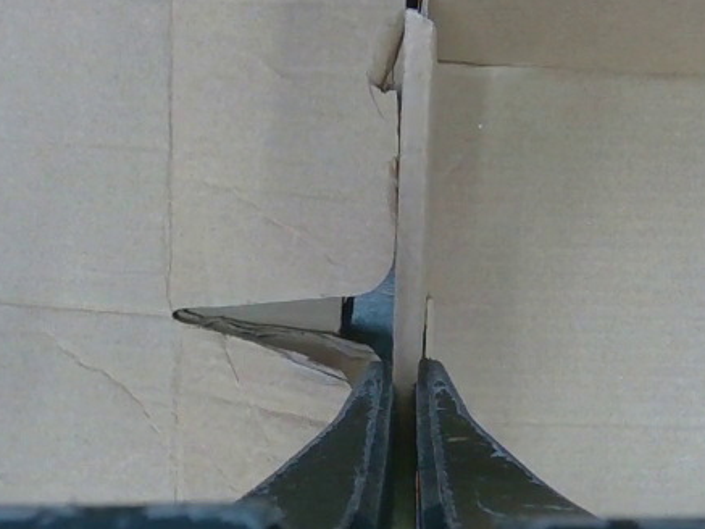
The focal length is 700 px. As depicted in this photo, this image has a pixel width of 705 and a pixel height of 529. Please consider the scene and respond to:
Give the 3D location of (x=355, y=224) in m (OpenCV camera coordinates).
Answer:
(0.001, -0.010, 0.174)

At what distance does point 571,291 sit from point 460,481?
107 mm

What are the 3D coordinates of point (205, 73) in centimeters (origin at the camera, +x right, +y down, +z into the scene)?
(-3.4, -4.5, 17.2)

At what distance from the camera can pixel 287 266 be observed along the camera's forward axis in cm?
17.7

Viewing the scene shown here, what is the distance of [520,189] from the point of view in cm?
17.7

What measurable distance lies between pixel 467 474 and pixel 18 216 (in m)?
0.14

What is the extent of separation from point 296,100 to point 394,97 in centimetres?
2.4

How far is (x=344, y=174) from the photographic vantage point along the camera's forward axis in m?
0.17

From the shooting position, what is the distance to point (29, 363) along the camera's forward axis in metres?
0.19

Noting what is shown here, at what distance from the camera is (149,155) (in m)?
0.18

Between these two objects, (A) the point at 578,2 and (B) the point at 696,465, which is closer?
(A) the point at 578,2

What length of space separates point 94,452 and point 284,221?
0.261ft

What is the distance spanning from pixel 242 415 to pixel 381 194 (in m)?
0.07

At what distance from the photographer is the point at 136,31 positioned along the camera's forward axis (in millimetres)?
172

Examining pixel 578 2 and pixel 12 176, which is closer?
pixel 578 2

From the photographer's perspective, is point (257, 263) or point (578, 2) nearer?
point (578, 2)

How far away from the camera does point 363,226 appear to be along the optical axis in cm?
17.4

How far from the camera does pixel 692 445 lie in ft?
0.59

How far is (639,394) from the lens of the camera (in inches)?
7.09

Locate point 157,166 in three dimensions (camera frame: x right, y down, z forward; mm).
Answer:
(-47, -24, 176)

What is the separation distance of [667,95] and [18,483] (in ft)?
0.64
